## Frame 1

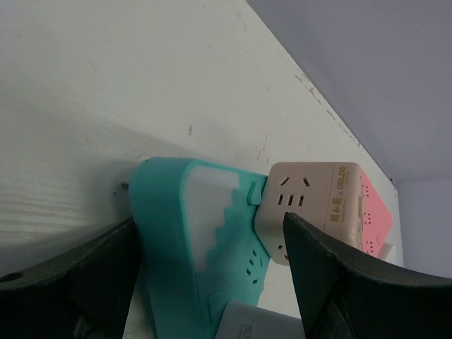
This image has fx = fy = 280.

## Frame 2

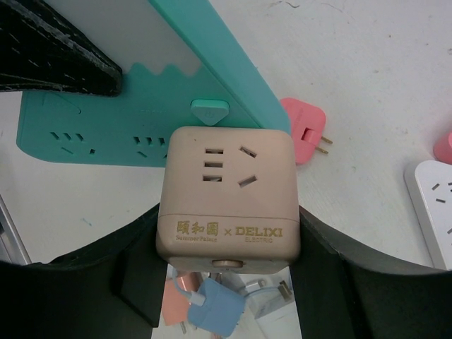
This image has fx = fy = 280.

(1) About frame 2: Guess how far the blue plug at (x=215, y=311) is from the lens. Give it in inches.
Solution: 10.2 in
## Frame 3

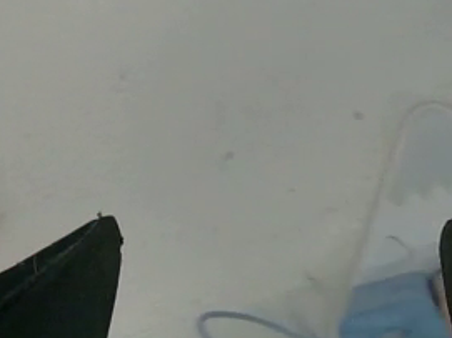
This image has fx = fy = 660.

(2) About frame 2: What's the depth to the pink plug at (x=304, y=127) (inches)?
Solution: 11.5 in
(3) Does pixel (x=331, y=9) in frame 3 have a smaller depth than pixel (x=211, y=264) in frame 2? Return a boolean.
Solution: False
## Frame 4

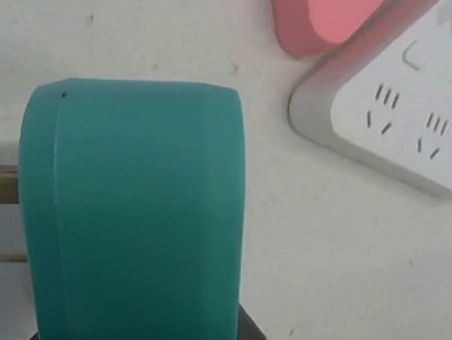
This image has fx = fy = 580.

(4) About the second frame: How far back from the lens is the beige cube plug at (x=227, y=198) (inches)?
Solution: 4.3 in
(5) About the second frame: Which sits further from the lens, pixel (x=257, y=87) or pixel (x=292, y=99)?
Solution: Pixel (x=292, y=99)
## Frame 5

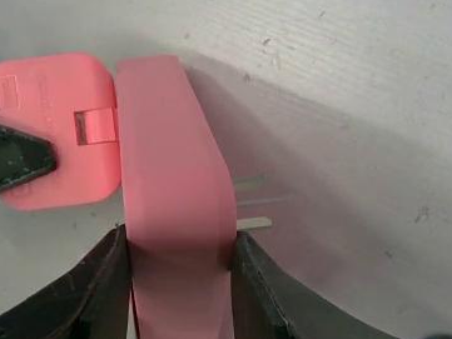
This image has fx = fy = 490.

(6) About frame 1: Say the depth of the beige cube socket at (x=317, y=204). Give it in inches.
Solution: 6.0 in
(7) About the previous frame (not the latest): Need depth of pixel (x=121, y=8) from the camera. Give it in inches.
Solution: 9.6 in
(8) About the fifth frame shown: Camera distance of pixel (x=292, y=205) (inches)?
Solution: 8.7 in
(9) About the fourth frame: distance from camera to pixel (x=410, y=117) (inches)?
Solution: 11.9 in
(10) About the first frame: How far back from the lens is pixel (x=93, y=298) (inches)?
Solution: 3.5 in
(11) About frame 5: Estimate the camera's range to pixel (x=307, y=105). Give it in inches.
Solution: 8.6 in
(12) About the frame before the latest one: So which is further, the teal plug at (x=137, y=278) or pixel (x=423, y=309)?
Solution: Pixel (x=423, y=309)
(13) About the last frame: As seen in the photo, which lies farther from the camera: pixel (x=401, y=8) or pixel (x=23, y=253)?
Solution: Pixel (x=23, y=253)
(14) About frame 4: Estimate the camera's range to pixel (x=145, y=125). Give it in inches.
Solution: 3.3 in
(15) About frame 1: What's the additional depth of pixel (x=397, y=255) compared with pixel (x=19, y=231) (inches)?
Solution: 24.9 in
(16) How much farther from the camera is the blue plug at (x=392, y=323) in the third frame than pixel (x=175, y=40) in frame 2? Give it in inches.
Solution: 6.8 in
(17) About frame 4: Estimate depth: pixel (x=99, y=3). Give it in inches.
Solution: 9.4 in
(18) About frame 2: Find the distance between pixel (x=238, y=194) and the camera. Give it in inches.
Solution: 4.3 in
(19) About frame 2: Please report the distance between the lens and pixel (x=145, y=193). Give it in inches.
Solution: 12.6 in
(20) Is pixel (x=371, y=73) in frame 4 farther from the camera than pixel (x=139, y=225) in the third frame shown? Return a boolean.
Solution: False
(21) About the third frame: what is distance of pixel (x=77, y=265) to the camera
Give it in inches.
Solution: 4.9 in
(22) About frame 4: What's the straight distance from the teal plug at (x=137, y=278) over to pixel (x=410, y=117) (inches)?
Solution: 9.6 in
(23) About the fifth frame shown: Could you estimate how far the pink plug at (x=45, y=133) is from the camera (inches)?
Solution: 8.0 in
